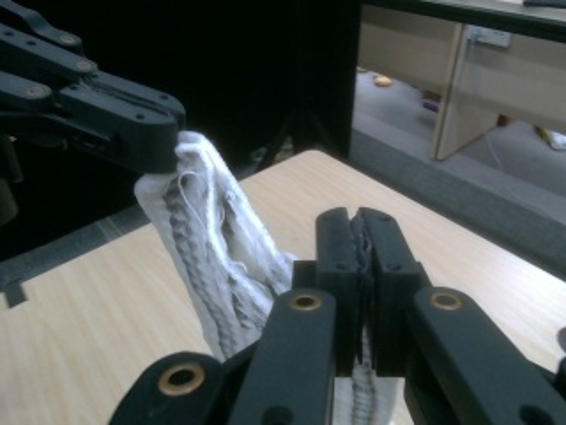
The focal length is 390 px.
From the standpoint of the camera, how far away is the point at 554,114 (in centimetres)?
136.6

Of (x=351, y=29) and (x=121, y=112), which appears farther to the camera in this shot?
(x=351, y=29)

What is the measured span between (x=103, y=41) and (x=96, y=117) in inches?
45.03

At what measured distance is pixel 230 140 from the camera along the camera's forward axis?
1.543m

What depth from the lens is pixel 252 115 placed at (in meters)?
1.551

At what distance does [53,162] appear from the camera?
1257 mm

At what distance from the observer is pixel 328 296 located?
71 mm

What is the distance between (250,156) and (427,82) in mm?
882

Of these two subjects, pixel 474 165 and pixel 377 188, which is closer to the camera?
pixel 377 188

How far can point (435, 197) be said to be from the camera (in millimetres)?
1648

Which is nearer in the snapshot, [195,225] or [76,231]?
[195,225]

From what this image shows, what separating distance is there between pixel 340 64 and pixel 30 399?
1.338 meters

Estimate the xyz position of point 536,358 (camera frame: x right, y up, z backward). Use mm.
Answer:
(283, -163, -403)

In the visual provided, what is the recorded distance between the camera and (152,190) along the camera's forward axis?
0.500ft

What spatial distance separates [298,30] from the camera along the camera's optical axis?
1390 mm

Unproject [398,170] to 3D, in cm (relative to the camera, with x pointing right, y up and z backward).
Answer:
(55.8, 20.0, -180.8)

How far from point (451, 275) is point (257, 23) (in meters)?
1.187
